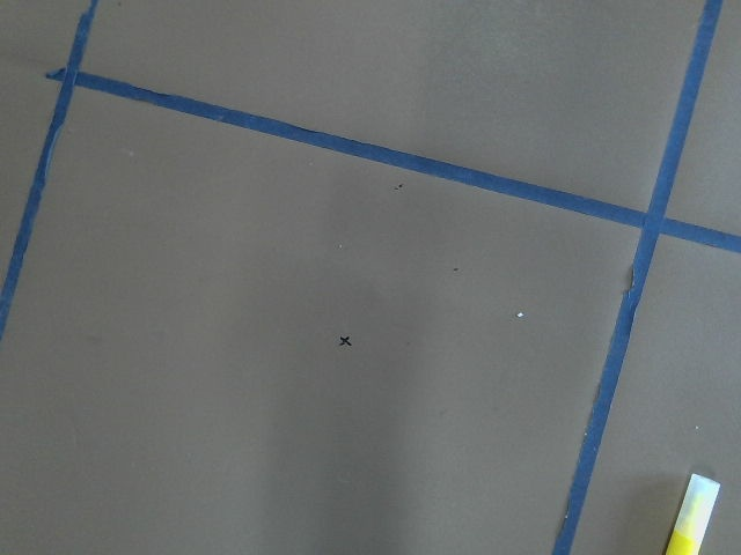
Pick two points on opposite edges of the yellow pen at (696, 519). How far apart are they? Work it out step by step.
Real size ≈ 1.9 cm
Edge pixels: (678, 513), (708, 523)
Size in the image = √((708 - 678)² + (523 - 513)²) = 32 px
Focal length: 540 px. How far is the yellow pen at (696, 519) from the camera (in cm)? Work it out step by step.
Distance from the camera = focal length · real size / size in the image = 540 · 1.9 / 32 = 32.1 cm
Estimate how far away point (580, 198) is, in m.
0.338
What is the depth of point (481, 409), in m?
0.340
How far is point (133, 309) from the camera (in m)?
0.364
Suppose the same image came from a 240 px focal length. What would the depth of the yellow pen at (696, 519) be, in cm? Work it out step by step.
Distance from the camera = focal length · real size / size in the image = 240 · 1.9 / 32 = 14.2 cm
